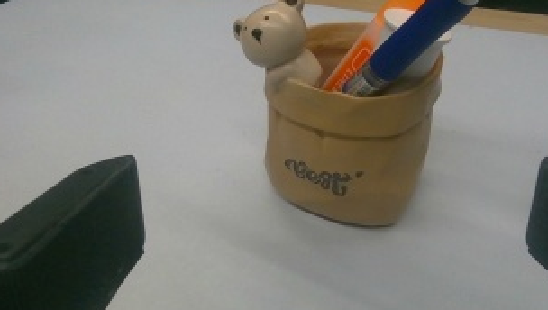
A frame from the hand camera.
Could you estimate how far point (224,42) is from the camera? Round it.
38 cm
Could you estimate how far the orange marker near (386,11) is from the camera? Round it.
15 cm
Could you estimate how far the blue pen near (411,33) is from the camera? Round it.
12 cm
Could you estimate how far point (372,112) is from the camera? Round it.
15 cm
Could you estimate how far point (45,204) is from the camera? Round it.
7 cm
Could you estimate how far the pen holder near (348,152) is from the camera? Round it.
16 cm
